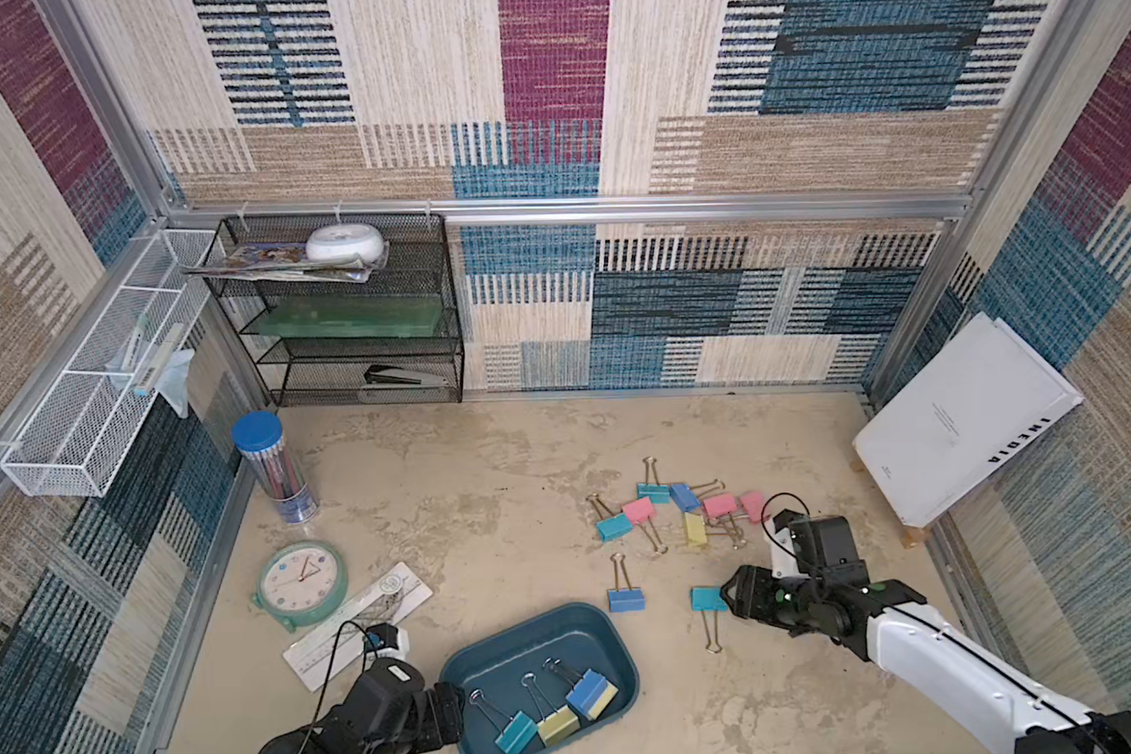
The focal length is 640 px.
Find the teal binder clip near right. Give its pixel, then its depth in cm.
(523, 725), 82.7 cm
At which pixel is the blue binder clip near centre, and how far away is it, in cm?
(593, 695), 82.8 cm
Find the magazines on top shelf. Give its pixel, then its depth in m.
(327, 255), 0.884 m
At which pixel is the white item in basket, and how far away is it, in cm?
(172, 382), 79.1 cm
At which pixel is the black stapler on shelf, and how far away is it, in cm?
(376, 373), 112.3 cm
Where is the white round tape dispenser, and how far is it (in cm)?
(337, 242), 91.2 cm
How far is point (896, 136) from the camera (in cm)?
90.0
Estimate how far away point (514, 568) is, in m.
1.00
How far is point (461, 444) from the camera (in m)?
1.16
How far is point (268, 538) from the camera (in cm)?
103.4
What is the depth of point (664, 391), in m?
1.26
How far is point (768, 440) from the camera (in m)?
1.15
